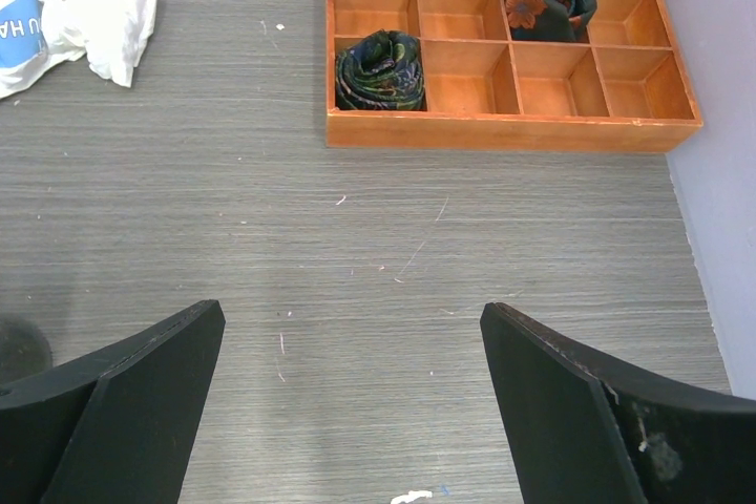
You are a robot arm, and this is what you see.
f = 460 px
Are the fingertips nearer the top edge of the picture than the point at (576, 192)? no
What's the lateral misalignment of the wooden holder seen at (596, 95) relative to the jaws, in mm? right by 231 millimetres
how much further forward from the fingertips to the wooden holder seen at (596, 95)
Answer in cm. 31.0 centimetres
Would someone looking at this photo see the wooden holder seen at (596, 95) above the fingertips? yes
